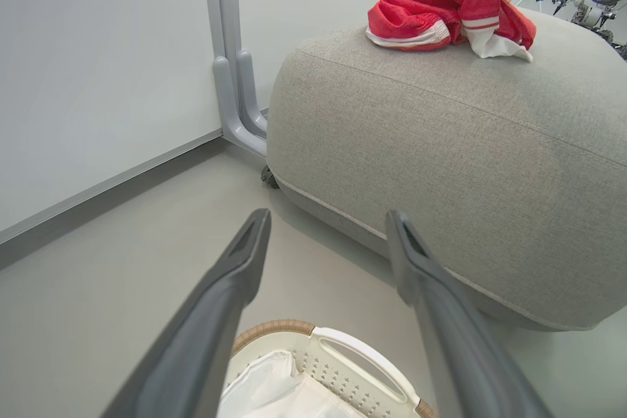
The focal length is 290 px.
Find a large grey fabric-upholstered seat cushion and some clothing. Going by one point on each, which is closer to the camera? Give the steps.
Large grey fabric-upholstered seat cushion: pixel (530, 157), depth ≈ 29.3 cm
Clothing: pixel (412, 24), depth ≈ 33.8 cm
Comparison: 29.3 < 33.8
Answer: large grey fabric-upholstered seat cushion
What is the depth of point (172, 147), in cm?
60.2
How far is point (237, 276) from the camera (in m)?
0.076
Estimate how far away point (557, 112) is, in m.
0.296
